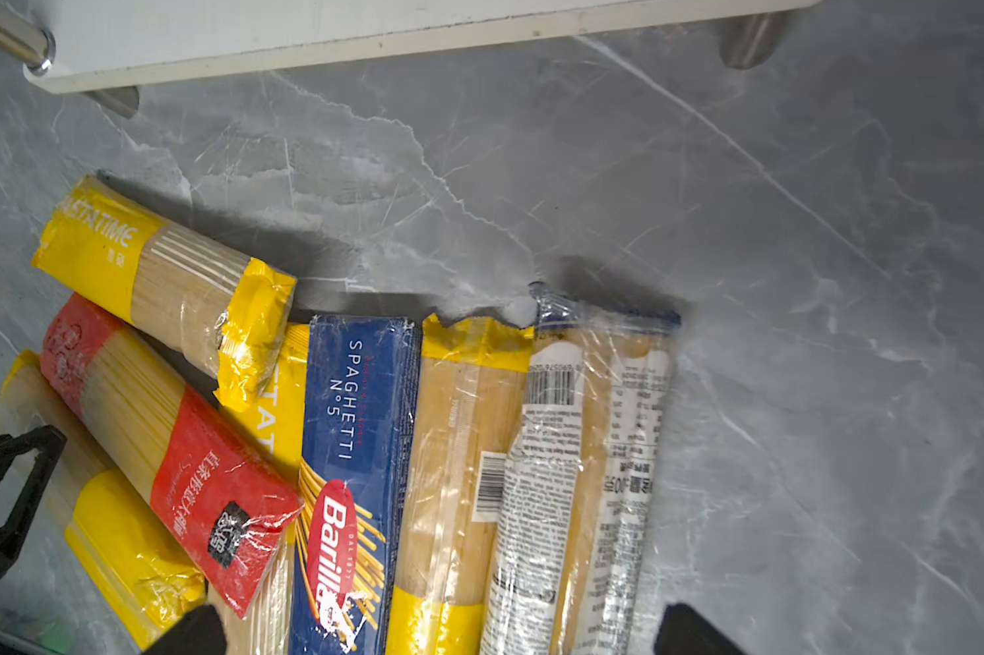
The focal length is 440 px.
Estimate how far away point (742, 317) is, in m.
0.24
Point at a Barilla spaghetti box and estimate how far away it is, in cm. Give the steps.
Pixel: (363, 352)
Endpoints: (295, 544), (395, 552)
Size in pixels = sqrt((395 - 295)^2 + (552 - 544)^2) = 100 px
Actual size ≈ 6.5 cm
Depth = focal length * actual size / size in pixels = 440 * 6.5 / 100 = 28.6 cm
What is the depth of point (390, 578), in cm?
26.8
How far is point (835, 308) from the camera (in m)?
0.22
